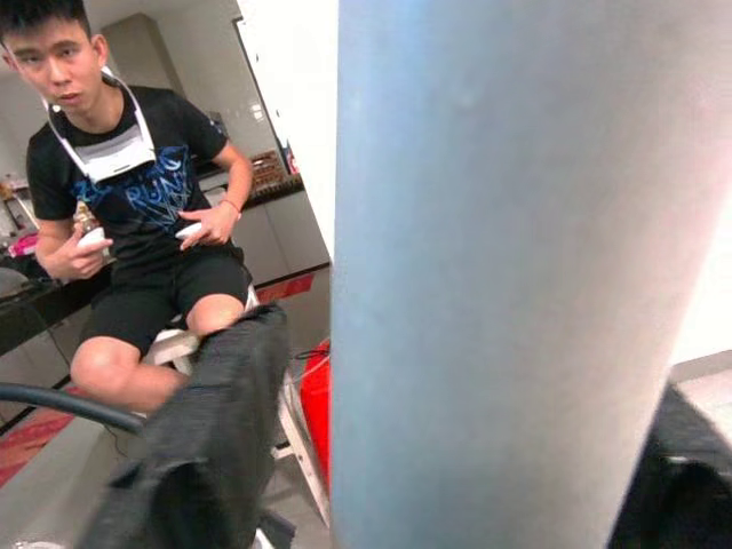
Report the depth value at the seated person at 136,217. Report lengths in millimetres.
That's 1203 millimetres.
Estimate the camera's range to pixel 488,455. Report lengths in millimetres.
Approximately 51 millimetres.
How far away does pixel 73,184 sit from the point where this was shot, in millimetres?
Looks like 1139 millimetres.
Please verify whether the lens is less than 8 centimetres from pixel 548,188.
yes
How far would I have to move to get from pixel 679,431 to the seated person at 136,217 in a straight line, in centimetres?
Somewhere around 131.5 centimetres.
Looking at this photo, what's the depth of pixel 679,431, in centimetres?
Estimated at 5.9 centimetres.
